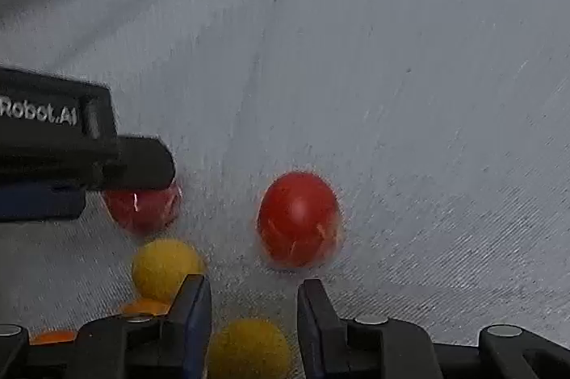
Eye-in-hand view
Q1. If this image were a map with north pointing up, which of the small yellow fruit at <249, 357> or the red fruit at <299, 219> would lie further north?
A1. The red fruit.

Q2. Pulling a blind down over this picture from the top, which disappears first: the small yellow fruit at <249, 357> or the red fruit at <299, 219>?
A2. The red fruit.

